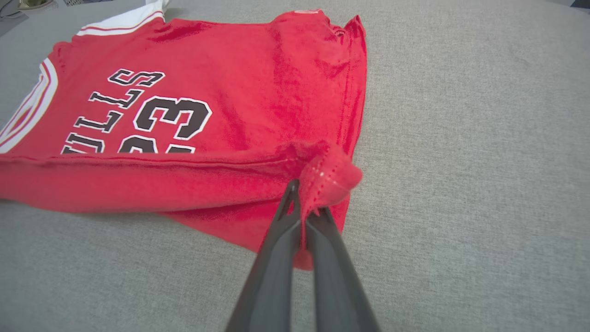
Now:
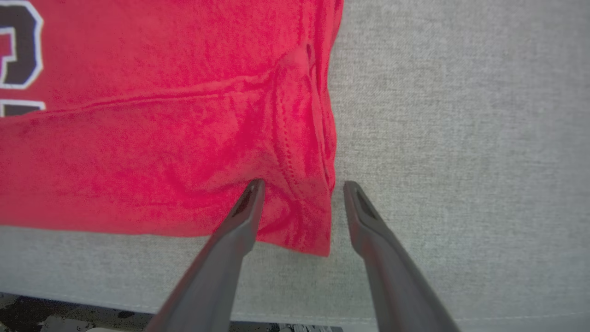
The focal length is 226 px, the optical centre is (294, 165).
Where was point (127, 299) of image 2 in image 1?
out of view
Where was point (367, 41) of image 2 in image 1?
[415, 251]
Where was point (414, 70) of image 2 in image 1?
[451, 278]
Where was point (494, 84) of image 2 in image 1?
[515, 296]
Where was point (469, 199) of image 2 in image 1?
out of view
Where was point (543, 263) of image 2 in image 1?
out of view
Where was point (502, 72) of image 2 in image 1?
[521, 287]
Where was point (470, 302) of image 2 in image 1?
out of view
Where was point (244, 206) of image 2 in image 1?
on the gripper
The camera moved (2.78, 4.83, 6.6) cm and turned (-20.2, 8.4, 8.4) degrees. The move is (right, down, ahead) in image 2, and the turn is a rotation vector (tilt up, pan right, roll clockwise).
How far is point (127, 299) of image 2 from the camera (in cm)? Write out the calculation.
Match in image 1: out of view, so can't triangulate
Estimated depth ≈ 11.9 cm
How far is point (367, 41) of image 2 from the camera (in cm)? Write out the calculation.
Match in image 1: (415, 251)
Lens distortion: small
With the camera's turn undone = (415, 251) rotated by (20.2, -8.4, -8.4) degrees = (374, 151)
Parallax in y = 151 - 41 = 110 px
Pixels from centre = 151 - 165 = -14 px
Depth = (focal length · move down - pixels from centre · move ahead) / parallax = (226 · 4.83 - (-14) · 6.6) / 110 = (1091.58 - (-92.4)) / 110 = 1183.98 / 110 = 10.8 cm
